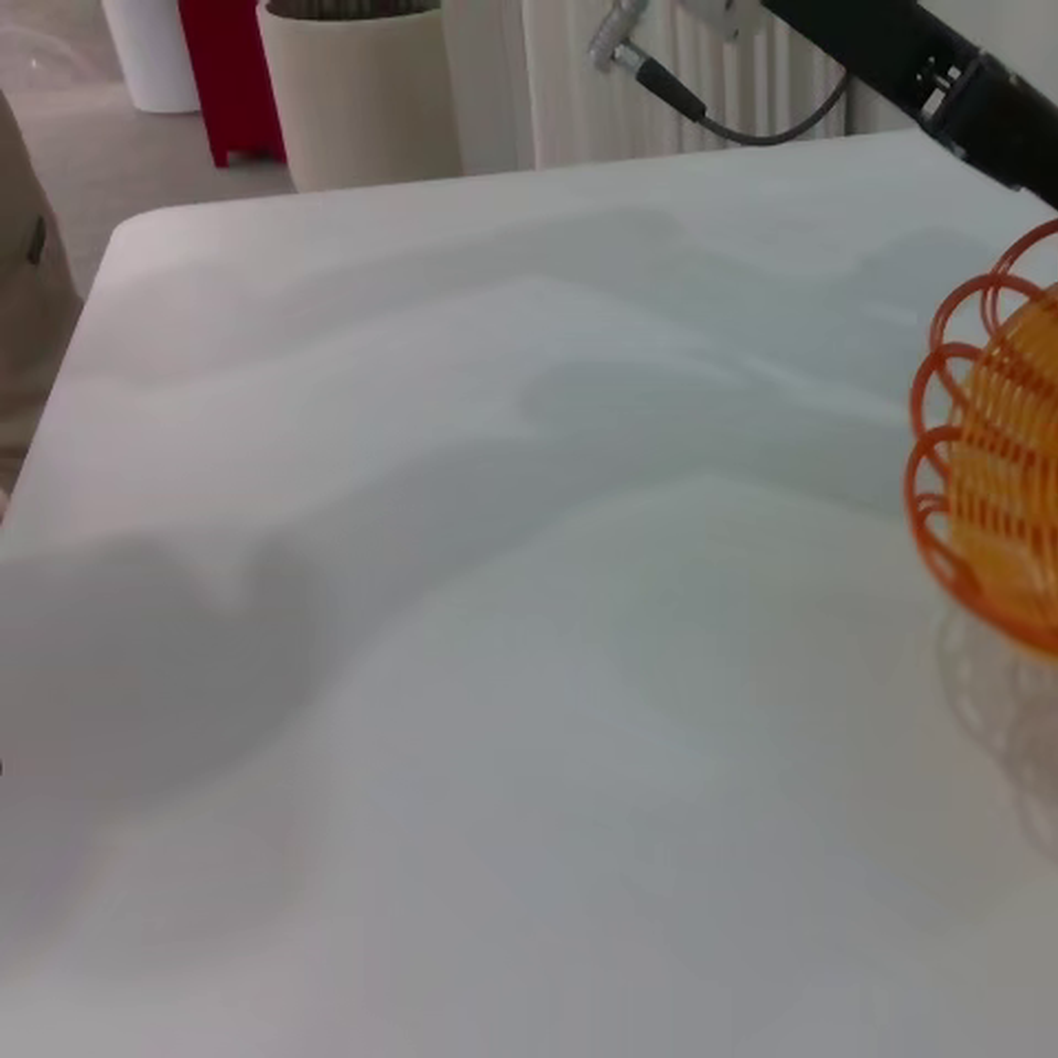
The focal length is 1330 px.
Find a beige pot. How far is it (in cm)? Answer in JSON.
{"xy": [364, 84], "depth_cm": 188.6}
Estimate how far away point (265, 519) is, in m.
0.43
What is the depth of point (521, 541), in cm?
41.5
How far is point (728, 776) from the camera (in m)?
0.32
